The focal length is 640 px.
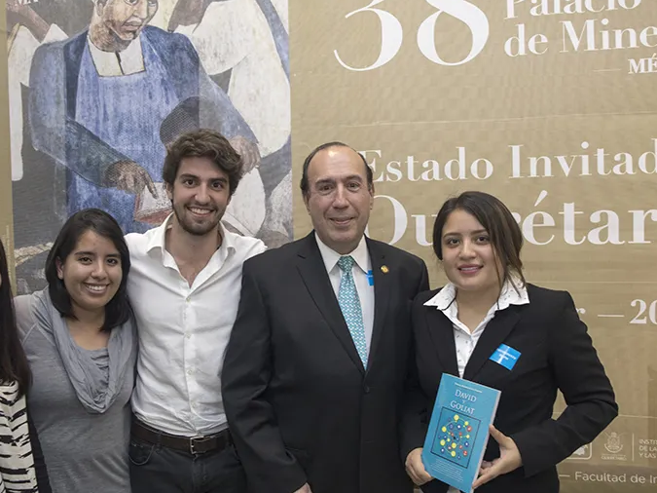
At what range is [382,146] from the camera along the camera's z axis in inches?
108

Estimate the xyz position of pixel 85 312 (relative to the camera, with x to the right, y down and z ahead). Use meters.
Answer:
(-0.77, 0.21, 2.00)

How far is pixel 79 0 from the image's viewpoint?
2.98m

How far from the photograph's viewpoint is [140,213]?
297 centimetres

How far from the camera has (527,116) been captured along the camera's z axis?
264cm

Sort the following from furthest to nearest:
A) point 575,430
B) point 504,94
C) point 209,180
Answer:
point 504,94
point 209,180
point 575,430

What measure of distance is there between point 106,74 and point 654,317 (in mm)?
2571

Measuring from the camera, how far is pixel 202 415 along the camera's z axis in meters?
2.02

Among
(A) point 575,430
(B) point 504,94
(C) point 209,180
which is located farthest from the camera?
(B) point 504,94

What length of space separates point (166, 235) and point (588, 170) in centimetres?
165

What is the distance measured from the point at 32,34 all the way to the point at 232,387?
7.04 feet

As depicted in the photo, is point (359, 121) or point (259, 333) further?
point (359, 121)

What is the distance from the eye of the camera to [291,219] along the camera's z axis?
9.31 feet

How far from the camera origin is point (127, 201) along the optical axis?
298 cm

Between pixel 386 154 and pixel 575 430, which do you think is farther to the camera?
pixel 386 154

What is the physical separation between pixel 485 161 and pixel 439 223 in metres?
0.91

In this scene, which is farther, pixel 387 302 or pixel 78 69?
pixel 78 69

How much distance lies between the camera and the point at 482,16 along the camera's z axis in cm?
266

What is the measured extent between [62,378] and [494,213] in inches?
52.8

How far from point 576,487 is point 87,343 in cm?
199

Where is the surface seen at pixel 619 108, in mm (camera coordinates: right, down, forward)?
(1137, -539, 2573)

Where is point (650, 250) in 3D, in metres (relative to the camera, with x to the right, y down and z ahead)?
(1.25, 0.02, 2.55)

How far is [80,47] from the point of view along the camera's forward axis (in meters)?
2.97
